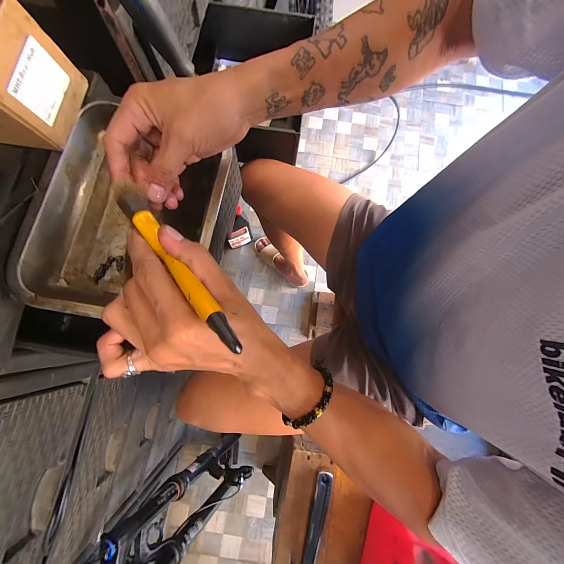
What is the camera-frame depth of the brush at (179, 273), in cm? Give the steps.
Edge pixels: (120, 184), (235, 353)
Actual size parallel to the image plane ≈ 15.0 cm
Apparent size = sqrt((235 - 120)^2 + (353 - 184)^2) = 204 px
Focal length ≈ 250 px
Distance = focal length * actual size / apparent size = 250 * 15.0 / 204 = 18.4 cm
